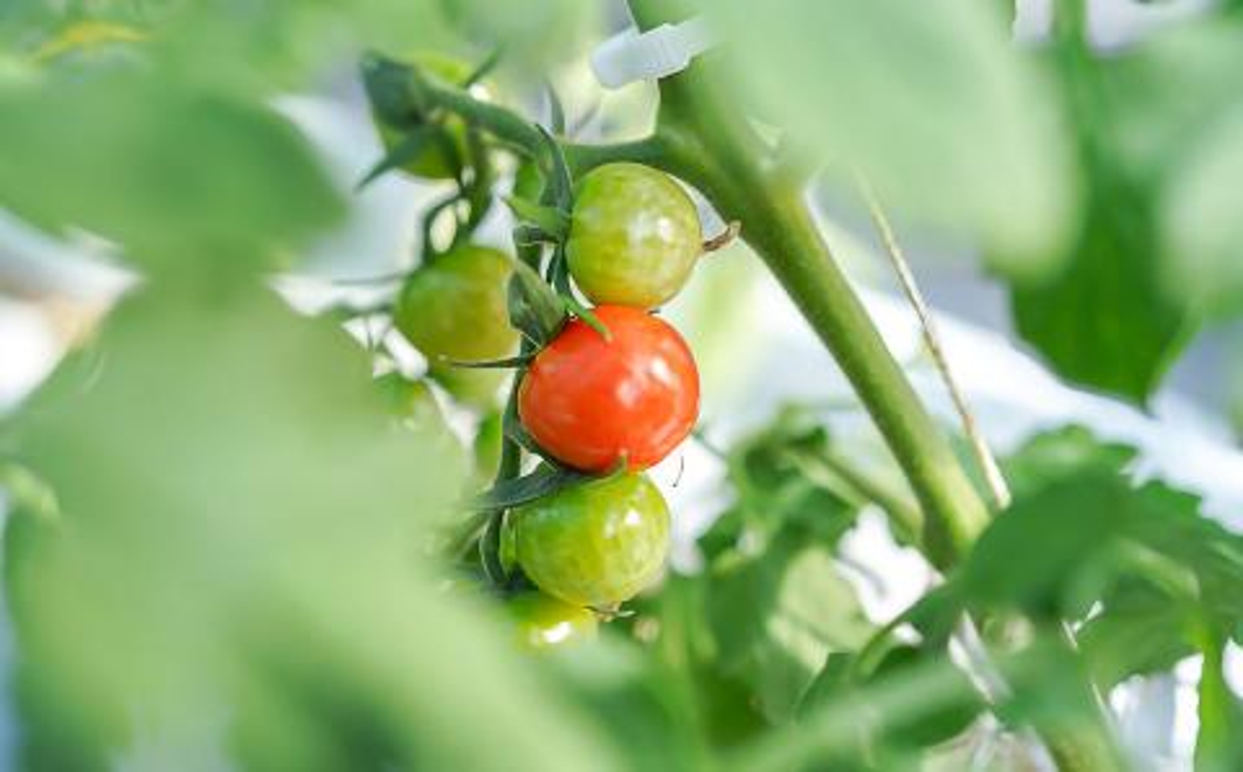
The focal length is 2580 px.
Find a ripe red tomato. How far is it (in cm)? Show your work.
Pixel: (612, 392)
Edges: (524, 420), (692, 366)
Size in the image = √((692 − 524)² + (420 − 366)²) = 176 px
Actual size ≈ 2.9 cm
Depth = focal length × actual size / size in the image = 2580 × 2.9 / 176 = 42.5 cm
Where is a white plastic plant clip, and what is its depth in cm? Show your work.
Pixel: (648, 53)
Edges: (591, 68), (710, 34)
Size in the image = √((710 − 591)² + (68 − 34)²) = 124 px
Actual size ≈ 2.0 cm
Depth = focal length × actual size / size in the image = 2580 × 2.0 / 124 = 41.6 cm
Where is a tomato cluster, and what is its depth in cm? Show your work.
Pixel: (571, 374)
Edges: (467, 68), (591, 633)
Size in the image = √((591 − 467)² + (633 − 68)²) = 578 px
Actual size ≈ 9.7 cm
Depth = focal length × actual size / size in the image = 2580 × 9.7 / 578 = 43.3 cm
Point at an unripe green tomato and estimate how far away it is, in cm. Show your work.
Pixel: (594, 540)
Edges: (514, 555), (666, 524)
Size in the image = √((666 − 514)² + (555 − 524)²) = 155 px
Actual size ≈ 2.6 cm
Depth = focal length × actual size / size in the image = 2580 × 2.6 / 155 = 43.3 cm
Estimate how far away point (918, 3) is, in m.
0.24
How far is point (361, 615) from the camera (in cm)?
23.1
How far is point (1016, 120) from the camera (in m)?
0.24
